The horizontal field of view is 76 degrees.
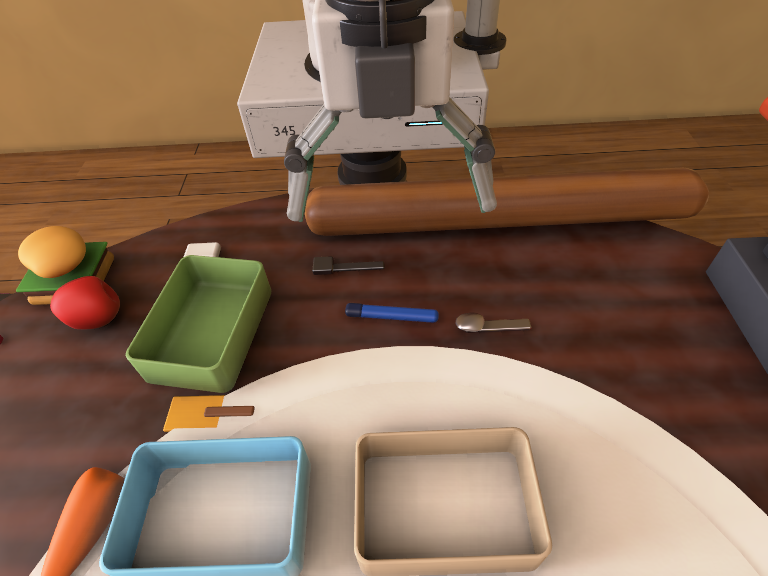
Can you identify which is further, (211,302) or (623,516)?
(211,302)

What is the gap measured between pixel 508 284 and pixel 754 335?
22.6 centimetres

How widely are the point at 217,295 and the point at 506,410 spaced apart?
0.319 meters

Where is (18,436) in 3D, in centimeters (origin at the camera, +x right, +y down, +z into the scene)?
(-32.4, 13.2, 43.7)

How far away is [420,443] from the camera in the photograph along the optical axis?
0.387m

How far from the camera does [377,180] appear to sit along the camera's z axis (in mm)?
966

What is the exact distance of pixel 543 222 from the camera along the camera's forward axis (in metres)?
0.562

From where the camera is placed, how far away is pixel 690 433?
0.411 metres

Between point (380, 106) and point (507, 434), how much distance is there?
0.256 meters

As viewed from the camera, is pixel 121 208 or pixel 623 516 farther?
pixel 121 208

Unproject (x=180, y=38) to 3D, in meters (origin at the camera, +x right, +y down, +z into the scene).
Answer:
(-0.710, -0.871, 1.721)

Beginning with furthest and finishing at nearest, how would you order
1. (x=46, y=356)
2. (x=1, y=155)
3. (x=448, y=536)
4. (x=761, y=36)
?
(x=1, y=155), (x=761, y=36), (x=46, y=356), (x=448, y=536)

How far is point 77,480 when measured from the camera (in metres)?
0.409

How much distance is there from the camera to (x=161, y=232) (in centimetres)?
60.5

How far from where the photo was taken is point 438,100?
0.979ft

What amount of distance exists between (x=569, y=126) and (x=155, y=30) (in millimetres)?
1583

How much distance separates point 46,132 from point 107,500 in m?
2.129

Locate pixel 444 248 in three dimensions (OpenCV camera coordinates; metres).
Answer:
(0.069, -0.045, 0.565)

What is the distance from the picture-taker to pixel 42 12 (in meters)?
1.648

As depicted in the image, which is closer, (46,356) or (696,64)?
(46,356)

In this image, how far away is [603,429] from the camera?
1.354ft

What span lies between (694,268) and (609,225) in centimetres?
9.9

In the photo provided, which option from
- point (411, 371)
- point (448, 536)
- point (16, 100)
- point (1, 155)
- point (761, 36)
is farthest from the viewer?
point (1, 155)
